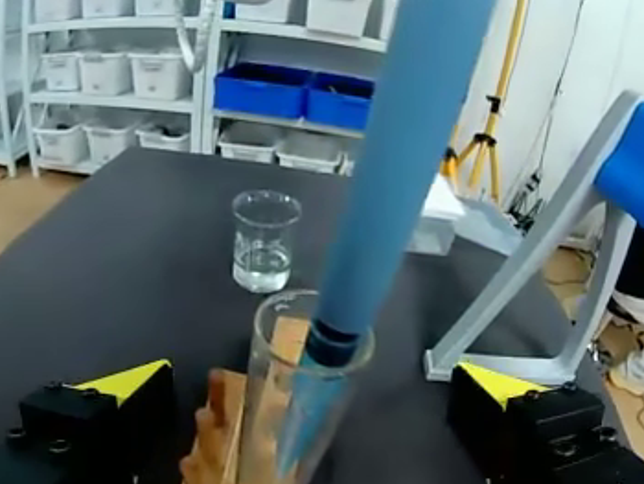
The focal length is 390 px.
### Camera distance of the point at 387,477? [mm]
233

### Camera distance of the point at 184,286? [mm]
368

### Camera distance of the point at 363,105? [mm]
1598

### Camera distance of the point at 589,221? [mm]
2333

